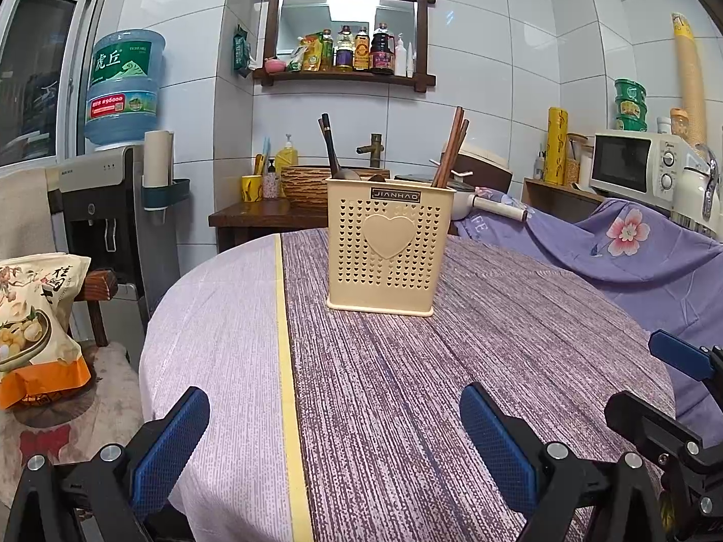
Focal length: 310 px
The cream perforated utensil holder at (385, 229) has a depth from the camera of 332 mm.
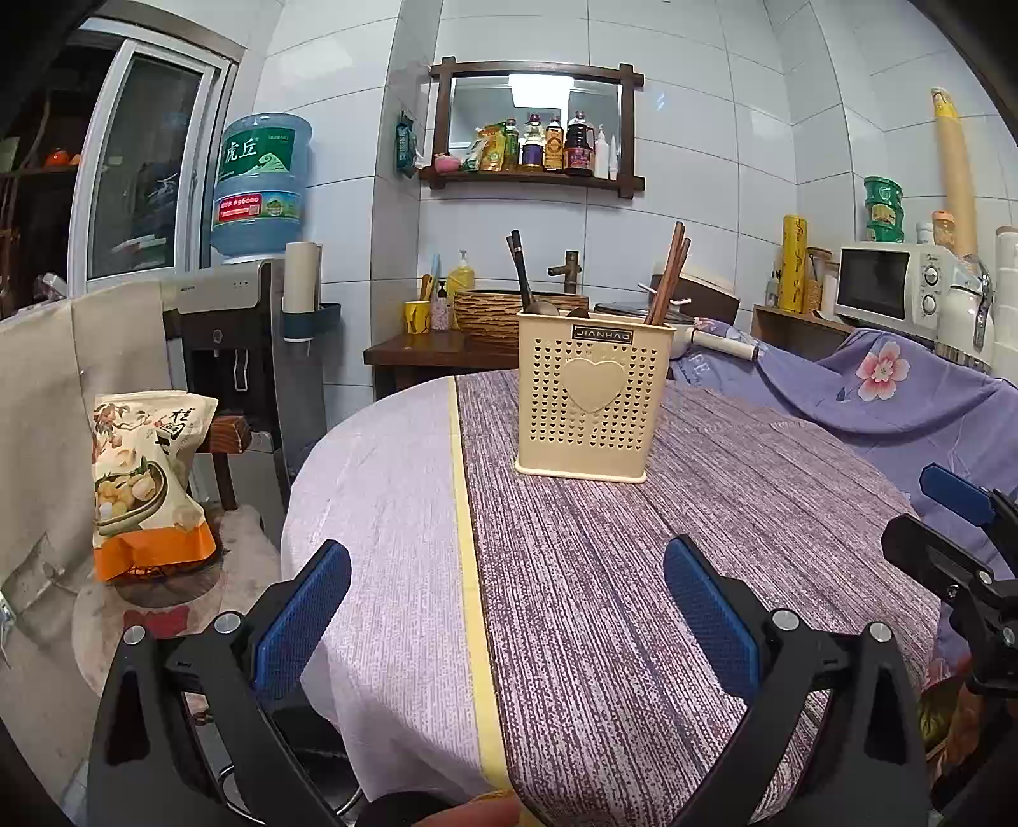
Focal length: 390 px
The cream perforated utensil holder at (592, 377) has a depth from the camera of 339 mm.
